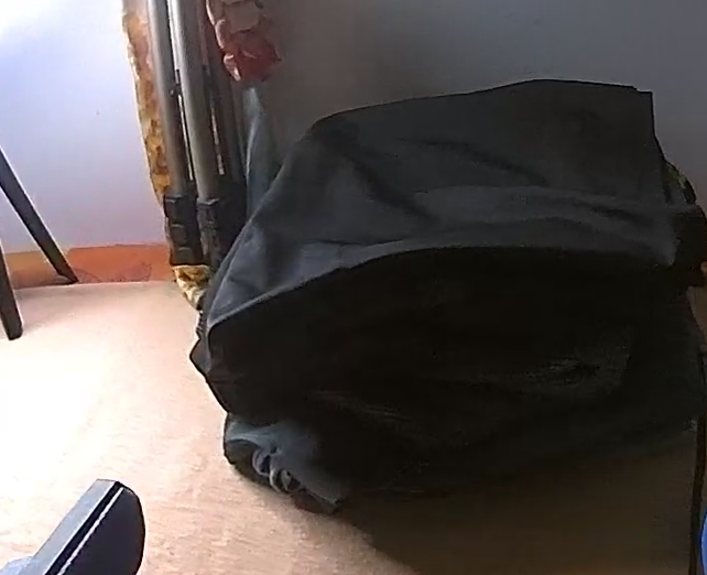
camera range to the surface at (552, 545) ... 29.9 cm
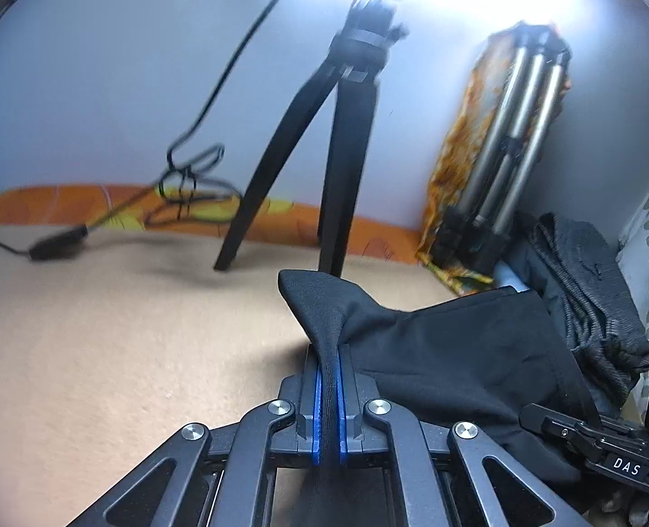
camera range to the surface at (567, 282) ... 20.4 cm
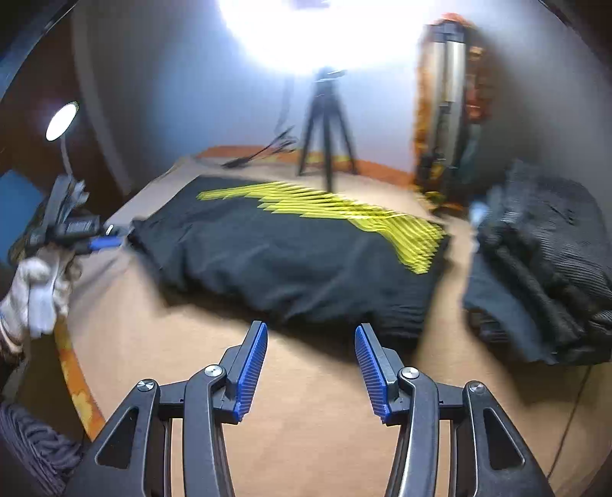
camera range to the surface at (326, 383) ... 18.1 cm
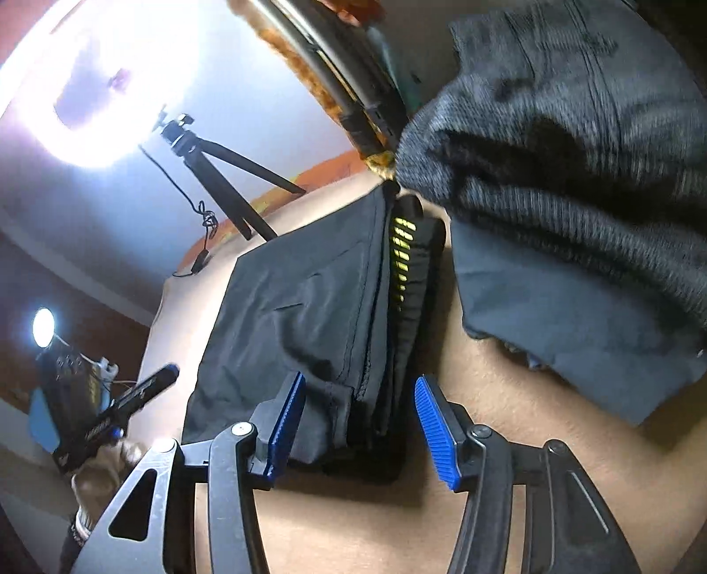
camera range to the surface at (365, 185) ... 26.8 cm
